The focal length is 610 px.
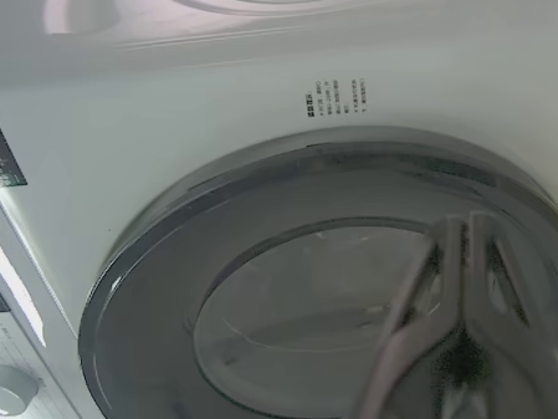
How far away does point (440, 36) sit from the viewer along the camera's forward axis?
1.463ft

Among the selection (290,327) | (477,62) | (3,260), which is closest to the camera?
(477,62)

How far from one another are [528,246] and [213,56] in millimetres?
303

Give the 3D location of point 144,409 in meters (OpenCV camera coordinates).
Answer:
(-0.118, 0.186, 0.655)

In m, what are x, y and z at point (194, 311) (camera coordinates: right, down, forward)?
(-0.070, 0.089, 0.601)

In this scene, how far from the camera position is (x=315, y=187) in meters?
0.49

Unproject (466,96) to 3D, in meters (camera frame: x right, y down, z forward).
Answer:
(0.146, -0.089, 0.475)

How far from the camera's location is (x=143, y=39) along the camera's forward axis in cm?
47.5

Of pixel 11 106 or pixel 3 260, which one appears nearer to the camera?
pixel 11 106

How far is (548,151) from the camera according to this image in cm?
51.0

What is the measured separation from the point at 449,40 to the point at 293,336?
0.36 m

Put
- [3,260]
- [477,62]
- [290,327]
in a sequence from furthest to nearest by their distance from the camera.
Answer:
[290,327] > [3,260] > [477,62]

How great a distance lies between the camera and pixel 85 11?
1.734ft

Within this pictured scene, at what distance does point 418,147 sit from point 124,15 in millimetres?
245

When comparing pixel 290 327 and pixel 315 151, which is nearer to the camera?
pixel 315 151

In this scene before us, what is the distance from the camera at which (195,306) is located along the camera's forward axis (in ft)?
1.96

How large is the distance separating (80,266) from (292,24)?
0.27m

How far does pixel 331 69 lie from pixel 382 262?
0.695 feet

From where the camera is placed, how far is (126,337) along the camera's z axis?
58.6 centimetres

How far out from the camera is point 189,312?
0.60 metres

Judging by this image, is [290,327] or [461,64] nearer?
[461,64]

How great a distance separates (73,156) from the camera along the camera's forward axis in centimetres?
50.4

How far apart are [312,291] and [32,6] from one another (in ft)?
1.11
